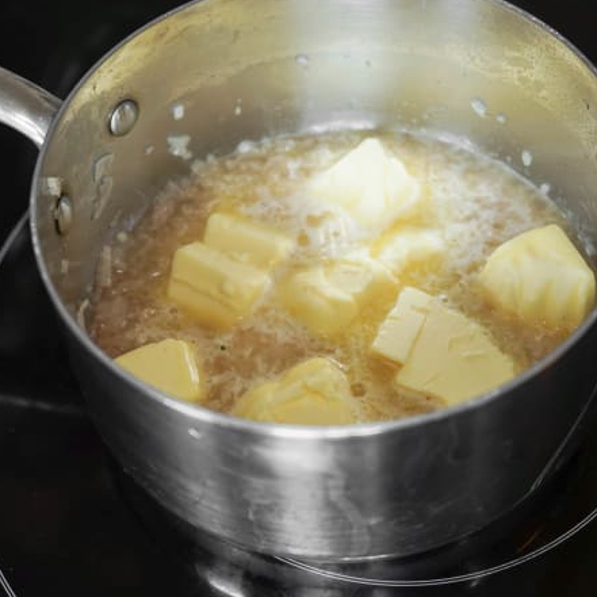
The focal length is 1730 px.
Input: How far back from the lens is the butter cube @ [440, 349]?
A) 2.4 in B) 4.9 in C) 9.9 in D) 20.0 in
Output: D
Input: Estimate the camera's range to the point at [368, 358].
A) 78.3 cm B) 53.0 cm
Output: B
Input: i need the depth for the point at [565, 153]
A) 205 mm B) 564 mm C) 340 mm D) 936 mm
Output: B
